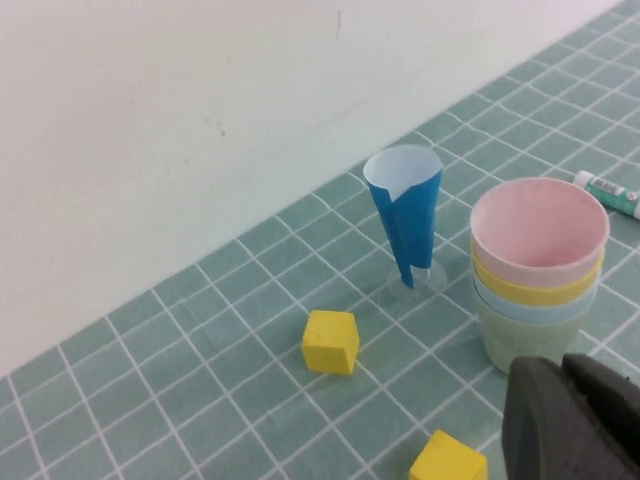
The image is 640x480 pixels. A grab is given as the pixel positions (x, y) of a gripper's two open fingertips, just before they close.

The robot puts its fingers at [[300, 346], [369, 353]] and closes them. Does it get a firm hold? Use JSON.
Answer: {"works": true}

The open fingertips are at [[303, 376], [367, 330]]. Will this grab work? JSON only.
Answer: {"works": true}

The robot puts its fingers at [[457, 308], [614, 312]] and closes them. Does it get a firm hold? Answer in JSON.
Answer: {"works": false, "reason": "slips"}

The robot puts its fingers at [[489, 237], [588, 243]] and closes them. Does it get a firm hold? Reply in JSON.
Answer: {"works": false, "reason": "too_narrow"}

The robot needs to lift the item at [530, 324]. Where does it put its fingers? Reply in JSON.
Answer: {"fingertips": [[464, 252], [613, 260]]}

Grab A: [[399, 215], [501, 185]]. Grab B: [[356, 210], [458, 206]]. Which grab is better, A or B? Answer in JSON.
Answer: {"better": "B", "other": "finger_hits_object"}

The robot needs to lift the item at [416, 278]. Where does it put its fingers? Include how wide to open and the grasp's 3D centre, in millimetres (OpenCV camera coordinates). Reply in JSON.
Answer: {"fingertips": [[355, 202], [458, 188]], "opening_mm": 81, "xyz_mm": [67, -41, 482]}

